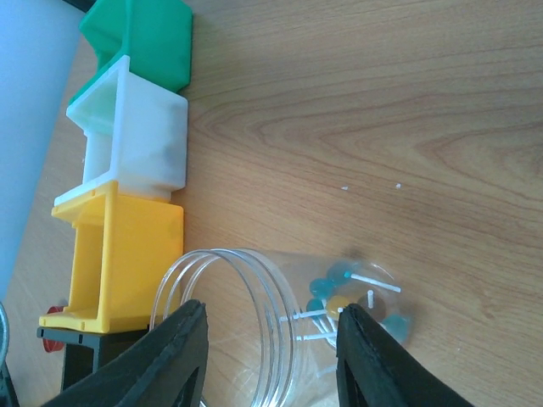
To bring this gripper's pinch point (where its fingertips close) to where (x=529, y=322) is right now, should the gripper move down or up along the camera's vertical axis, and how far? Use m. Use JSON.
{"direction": "down", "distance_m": 0.020}

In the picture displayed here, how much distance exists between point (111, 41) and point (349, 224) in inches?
15.88

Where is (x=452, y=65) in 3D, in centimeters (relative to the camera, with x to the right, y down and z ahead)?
(10.4, -7.9, 18.9)

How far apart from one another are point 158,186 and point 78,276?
162 millimetres

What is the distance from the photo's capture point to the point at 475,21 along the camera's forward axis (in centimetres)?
18.5

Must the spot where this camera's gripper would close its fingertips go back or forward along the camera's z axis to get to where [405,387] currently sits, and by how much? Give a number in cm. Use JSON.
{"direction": "back", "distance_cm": 4.2}

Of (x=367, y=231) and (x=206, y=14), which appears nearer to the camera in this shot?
(x=367, y=231)

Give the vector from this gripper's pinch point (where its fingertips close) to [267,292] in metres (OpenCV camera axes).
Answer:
(-0.004, 0.029, 0.137)

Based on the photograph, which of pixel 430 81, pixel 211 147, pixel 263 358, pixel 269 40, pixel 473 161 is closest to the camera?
pixel 473 161

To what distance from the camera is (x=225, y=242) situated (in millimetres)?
287

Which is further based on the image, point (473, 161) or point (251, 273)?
point (251, 273)

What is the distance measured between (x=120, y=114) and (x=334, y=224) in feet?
0.674

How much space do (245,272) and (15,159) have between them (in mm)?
703

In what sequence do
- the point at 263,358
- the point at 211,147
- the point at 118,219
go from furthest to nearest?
1. the point at 211,147
2. the point at 118,219
3. the point at 263,358

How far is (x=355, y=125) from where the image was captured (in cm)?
22.4

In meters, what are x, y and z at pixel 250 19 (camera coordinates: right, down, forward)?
(-0.021, -0.178, 0.320)

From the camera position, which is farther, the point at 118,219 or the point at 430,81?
the point at 118,219

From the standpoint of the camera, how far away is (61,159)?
62.7 cm

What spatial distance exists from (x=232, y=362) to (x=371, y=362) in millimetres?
221

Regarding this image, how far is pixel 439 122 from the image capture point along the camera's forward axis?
188 millimetres

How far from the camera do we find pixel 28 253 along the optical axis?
0.664m

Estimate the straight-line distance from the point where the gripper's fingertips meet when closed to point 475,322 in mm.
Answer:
121

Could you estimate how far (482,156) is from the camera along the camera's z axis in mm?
171

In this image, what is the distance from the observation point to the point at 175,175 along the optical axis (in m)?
0.329

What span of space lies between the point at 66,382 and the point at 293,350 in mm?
288

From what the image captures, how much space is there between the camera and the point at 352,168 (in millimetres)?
220

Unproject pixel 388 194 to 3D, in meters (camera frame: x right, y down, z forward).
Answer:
(0.070, -0.005, 0.201)
